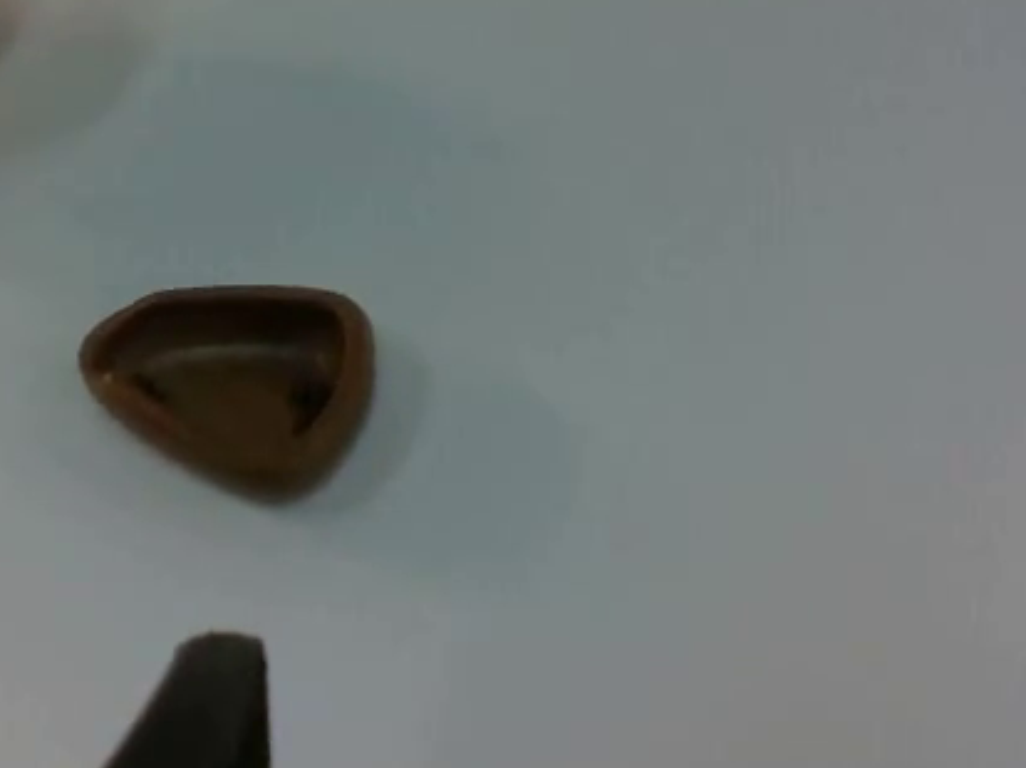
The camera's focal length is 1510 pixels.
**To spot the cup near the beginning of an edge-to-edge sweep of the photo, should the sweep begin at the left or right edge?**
Left.

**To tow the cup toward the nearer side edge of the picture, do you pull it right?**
No.

